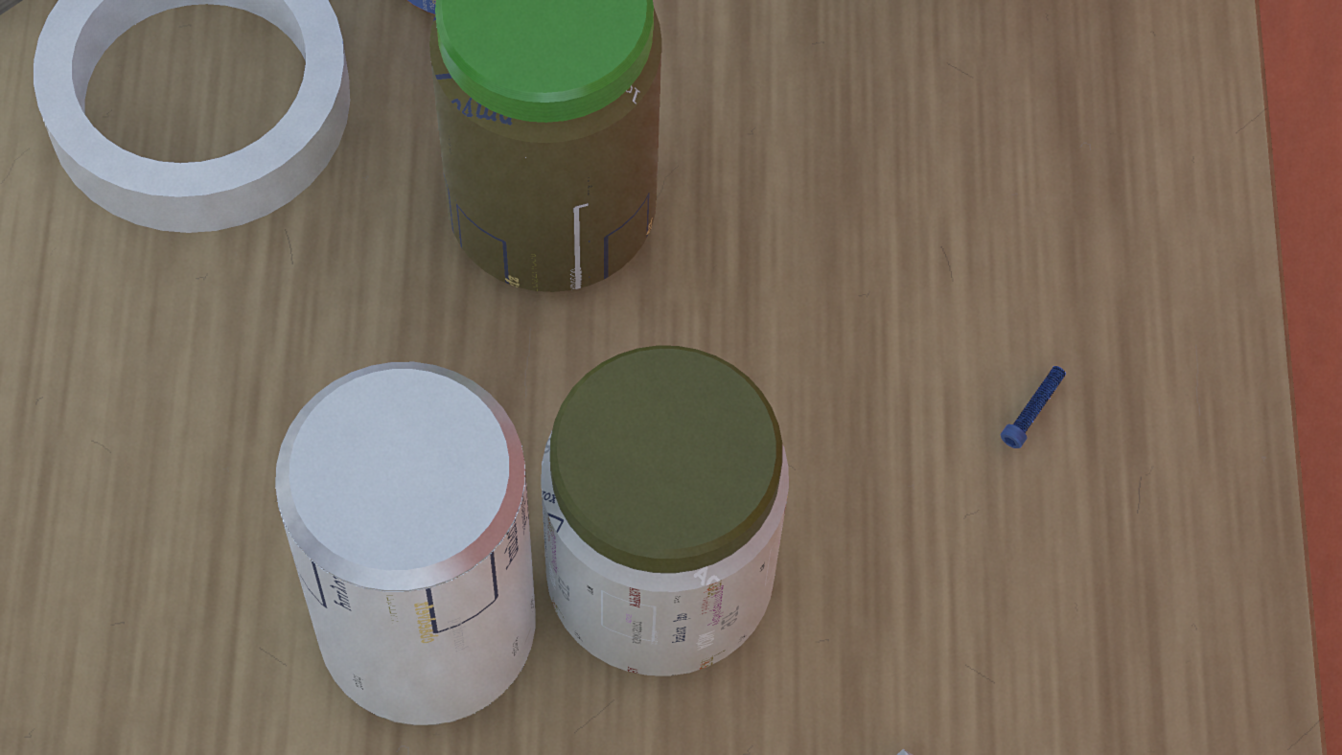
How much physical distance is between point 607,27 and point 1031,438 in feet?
0.643

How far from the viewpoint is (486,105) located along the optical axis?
2.512 ft

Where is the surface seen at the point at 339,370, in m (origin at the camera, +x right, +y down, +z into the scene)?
(-0.106, -0.002, 0.849)

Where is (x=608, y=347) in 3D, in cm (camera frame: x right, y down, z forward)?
(-2.0, -1.0, 85.4)

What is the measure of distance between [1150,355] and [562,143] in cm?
21.4

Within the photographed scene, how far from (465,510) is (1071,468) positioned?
0.230 metres

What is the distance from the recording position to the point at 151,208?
2.808ft

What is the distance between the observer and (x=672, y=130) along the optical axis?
0.889 m

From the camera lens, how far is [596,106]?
76.5cm

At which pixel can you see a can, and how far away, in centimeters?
(411, 539), 69.4 centimeters

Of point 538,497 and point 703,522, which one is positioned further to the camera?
point 538,497

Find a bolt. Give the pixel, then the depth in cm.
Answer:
[1032,409], 84.1 cm

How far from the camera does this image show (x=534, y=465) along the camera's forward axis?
83.6 cm

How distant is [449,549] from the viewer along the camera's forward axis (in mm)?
693

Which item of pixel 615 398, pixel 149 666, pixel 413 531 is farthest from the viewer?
pixel 149 666

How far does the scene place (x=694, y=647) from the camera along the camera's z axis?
0.782 meters

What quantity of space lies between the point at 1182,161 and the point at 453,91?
0.260 meters

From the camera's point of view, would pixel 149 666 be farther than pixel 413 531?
Yes

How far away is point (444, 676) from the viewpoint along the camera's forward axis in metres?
0.758
